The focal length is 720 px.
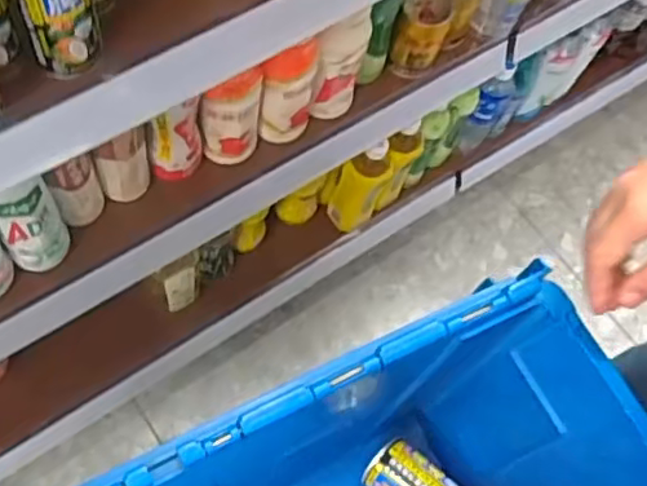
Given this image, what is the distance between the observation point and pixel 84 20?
0.48 metres

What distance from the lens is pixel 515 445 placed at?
0.61 metres

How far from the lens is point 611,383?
499 millimetres

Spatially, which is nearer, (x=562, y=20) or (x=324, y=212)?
(x=562, y=20)

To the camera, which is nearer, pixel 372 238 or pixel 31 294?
pixel 31 294

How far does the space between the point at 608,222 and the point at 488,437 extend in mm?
268

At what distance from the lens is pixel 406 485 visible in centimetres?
61.8

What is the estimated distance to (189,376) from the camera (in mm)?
1169

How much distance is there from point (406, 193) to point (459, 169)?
0.11 metres

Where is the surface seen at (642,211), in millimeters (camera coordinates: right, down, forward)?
(176, -17, 421)

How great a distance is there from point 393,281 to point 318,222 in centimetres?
21.3

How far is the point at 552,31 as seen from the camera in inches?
39.43

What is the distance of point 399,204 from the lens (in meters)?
1.18

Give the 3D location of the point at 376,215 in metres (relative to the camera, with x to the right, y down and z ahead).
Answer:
(0.081, -0.043, 1.153)

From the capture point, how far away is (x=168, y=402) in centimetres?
114.7

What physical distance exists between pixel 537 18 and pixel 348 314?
1.821ft

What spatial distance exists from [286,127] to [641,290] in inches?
18.91

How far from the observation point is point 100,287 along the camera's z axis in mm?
769

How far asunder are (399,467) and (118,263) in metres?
0.37

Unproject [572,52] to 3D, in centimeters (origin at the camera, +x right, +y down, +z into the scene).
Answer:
(37.0, -28.4, 113.4)

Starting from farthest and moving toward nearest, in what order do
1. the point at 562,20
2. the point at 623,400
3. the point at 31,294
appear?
the point at 562,20, the point at 31,294, the point at 623,400

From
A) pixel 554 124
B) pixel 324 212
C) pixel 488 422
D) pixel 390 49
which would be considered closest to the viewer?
pixel 488 422

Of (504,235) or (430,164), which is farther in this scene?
(504,235)
